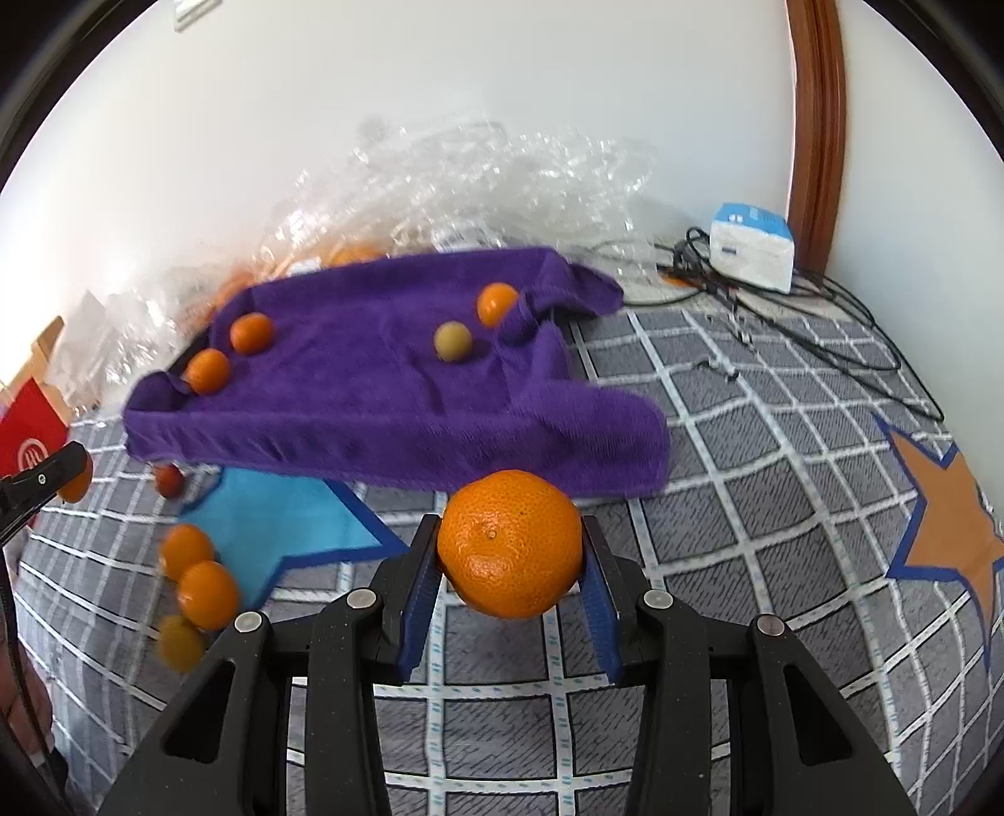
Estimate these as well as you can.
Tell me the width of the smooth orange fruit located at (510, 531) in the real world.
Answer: 4 cm
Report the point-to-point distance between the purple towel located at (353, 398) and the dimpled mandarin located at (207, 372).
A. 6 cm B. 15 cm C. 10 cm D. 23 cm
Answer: B.
